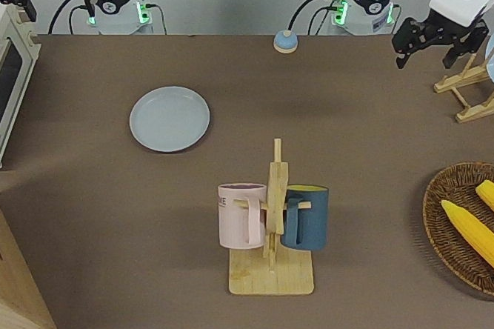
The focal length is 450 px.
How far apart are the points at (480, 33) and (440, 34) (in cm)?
7.4
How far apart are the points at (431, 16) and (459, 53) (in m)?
0.11
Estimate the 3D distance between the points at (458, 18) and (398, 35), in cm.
14.0
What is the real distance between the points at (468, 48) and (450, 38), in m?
0.06
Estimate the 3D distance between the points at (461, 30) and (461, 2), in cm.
8.8
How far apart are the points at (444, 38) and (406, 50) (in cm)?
6.1
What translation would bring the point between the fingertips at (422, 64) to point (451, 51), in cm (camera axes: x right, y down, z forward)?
4.5, -2.2, -1.8
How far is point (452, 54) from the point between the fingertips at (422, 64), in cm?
5.3
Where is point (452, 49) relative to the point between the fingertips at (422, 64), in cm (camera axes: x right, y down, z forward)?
4.6, -2.6, -1.8
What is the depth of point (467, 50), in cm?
79.9
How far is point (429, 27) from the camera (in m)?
0.74
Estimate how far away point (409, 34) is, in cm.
74.3
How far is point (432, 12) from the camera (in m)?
0.73
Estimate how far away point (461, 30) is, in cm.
71.0
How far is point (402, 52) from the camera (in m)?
0.79
